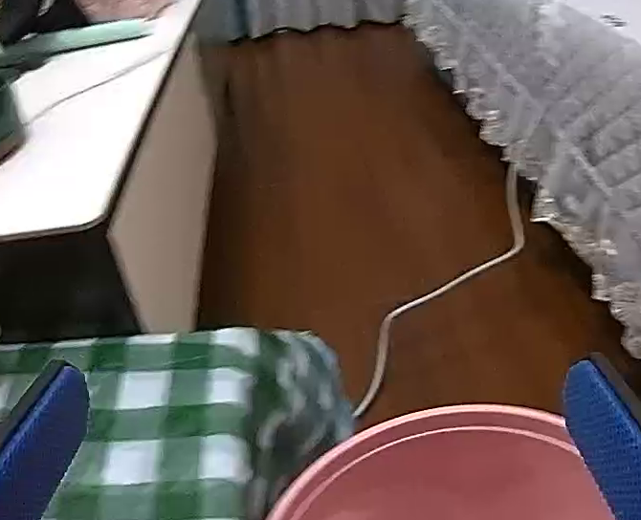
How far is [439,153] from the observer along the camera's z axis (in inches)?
49.72

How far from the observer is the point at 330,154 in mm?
1315

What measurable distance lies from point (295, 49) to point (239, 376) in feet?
5.883

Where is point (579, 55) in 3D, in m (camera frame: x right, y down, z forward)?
(0.344, -0.264, 0.690)

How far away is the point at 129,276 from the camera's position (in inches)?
15.97

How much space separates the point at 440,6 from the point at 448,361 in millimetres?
884

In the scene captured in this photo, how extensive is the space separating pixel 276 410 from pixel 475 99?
92.3cm

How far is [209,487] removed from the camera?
0.307 m

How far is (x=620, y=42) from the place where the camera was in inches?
23.20

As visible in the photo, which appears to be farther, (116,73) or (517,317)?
(517,317)

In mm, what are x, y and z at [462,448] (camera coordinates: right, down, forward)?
(96, 131, 382)

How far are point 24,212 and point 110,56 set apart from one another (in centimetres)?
37.7

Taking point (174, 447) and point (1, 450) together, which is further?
point (174, 447)

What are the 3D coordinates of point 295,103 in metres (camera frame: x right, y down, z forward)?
(-0.070, -0.426, 1.567)

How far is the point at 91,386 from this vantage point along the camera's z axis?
1.223ft

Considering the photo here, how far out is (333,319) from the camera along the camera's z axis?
34.75 inches

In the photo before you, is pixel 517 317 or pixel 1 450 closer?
pixel 1 450

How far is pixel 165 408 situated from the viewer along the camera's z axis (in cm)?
35.5

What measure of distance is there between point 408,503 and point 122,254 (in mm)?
269

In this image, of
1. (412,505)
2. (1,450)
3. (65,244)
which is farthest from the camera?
(412,505)

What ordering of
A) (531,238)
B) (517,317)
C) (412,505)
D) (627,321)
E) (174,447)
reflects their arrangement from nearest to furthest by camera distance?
(174,447) < (412,505) < (627,321) < (517,317) < (531,238)

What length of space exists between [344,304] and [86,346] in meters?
0.547

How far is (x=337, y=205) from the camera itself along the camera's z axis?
3.728ft
